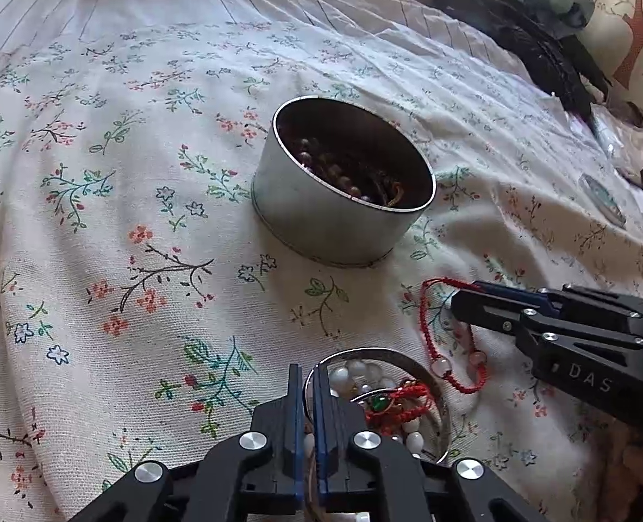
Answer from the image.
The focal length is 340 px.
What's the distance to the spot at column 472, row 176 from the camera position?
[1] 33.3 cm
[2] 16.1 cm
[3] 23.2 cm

[3] 23.2 cm

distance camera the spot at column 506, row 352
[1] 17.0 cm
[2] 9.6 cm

[1] 17.0 cm

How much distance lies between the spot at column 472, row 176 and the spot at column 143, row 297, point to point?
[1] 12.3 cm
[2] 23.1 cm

[2] 23.1 cm

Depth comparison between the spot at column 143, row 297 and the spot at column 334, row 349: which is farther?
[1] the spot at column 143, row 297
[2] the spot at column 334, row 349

[2] the spot at column 334, row 349

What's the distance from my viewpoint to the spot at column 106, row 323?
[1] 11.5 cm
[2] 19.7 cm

[1] 11.5 cm

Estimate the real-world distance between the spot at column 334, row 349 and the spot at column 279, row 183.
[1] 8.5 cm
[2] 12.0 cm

[1] 8.5 cm

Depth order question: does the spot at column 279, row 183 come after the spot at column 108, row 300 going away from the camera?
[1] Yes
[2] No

[1] Yes

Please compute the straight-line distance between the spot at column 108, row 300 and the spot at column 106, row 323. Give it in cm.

1.0 cm

